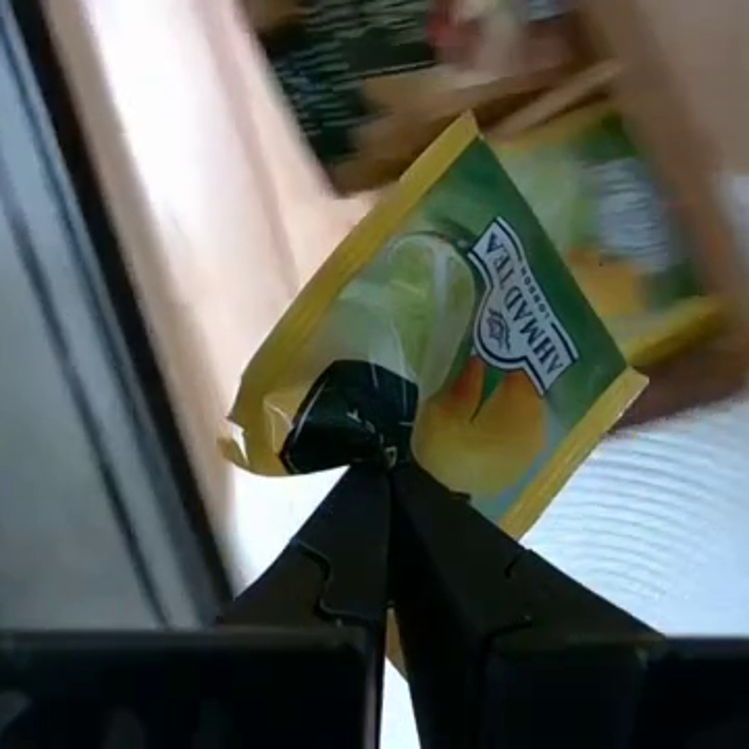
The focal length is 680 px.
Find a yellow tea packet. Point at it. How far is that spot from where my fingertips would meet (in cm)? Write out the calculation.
Where the fingertips would meet: pixel (400, 498), depth: about 11.0 cm
Yellow tea packet: pixel (437, 360), depth: about 11.0 cm
Forward = object depth - fingertip depth = 11.0 - 11.0 = 0.0 cm
Right of the fingertips: about 0.6 cm
Down from the fingertips: about -2.2 cm
Total distance = sqrt(forward^2 + right^2 + down^2) = sqrt(0.0^2 + 0.6^2 + (-2.2)^2) = 2.3 cm
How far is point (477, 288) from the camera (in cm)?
11.3
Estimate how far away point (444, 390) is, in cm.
11.1
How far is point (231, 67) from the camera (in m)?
0.262
